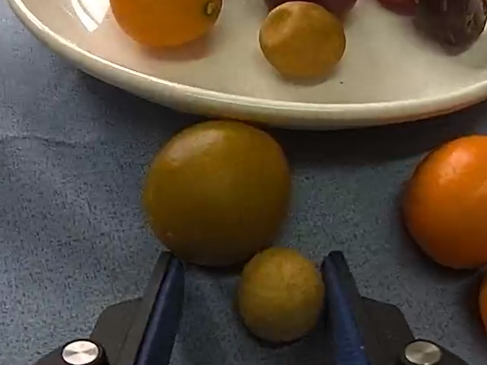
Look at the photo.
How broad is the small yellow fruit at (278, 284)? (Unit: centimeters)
2.1 centimetres
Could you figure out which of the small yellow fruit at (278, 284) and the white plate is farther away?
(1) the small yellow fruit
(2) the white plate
(2)
